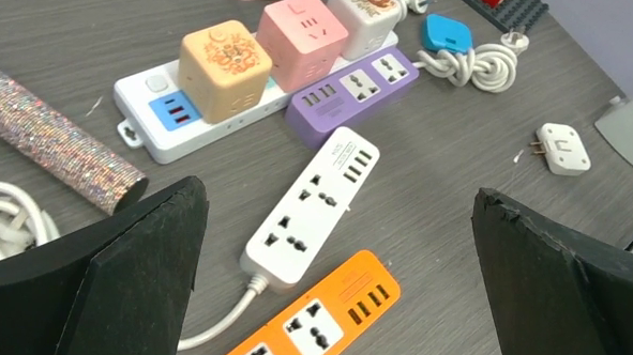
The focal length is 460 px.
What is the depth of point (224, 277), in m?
0.36
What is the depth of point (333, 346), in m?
0.33
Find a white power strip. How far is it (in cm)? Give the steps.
Pixel: (284, 246)
Edge pixels: (287, 192), (334, 225)
Size in the image = √((334 − 287)² + (225 − 192)²) = 57 px
Physical size ≈ 4.8 cm
Depth = focal length × physical size ÷ size in the image = 460 × 4.8 ÷ 57 = 38.7 cm
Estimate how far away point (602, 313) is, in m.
0.07
